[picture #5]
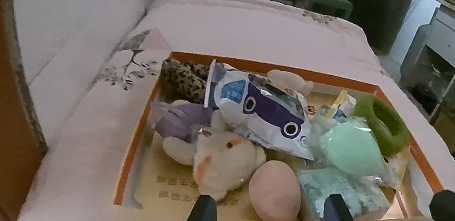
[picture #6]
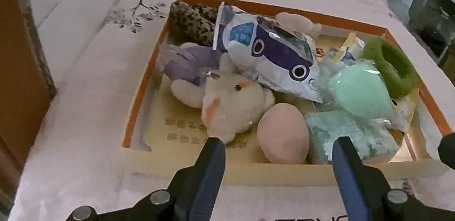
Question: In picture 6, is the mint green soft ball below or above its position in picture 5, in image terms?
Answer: above

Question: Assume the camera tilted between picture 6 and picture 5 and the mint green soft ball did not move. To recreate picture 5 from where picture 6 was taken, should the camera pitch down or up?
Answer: up

